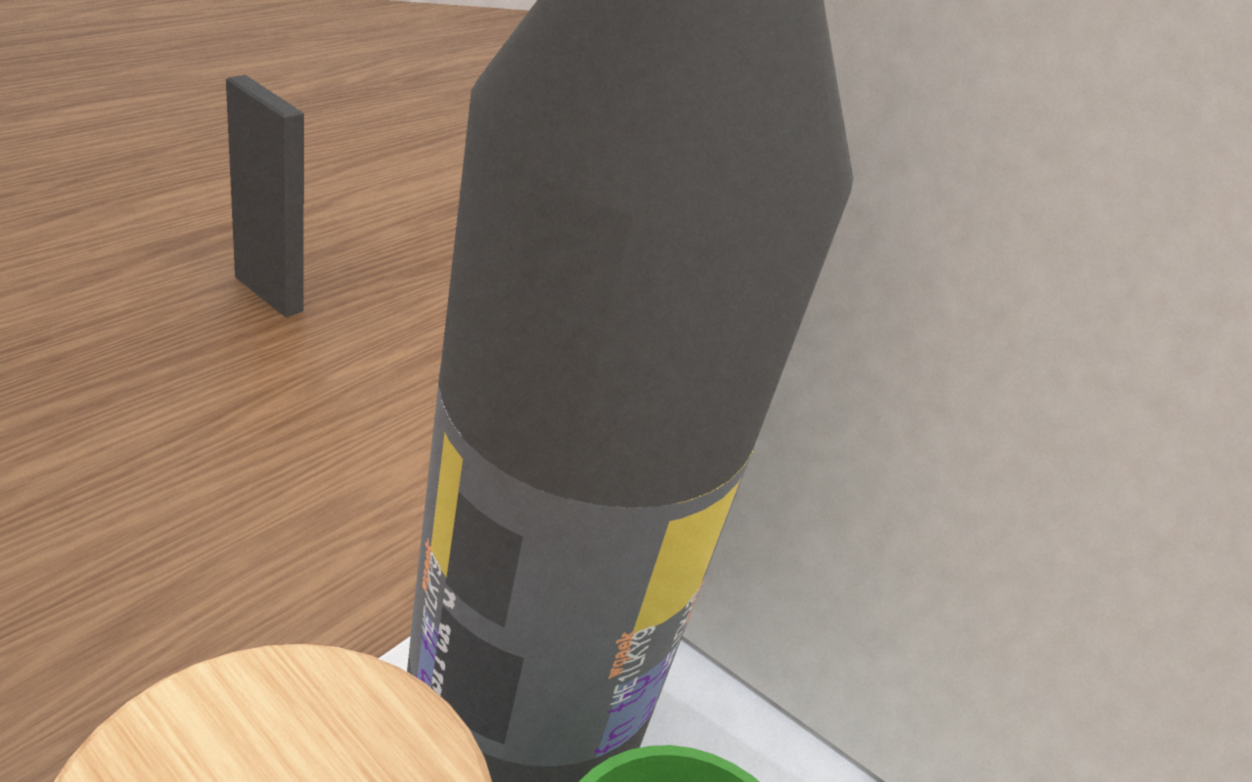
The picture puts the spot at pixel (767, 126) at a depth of 0.190 meters.
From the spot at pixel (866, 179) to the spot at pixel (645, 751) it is 0.170 meters.
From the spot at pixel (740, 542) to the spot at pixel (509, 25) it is 3.032 meters.
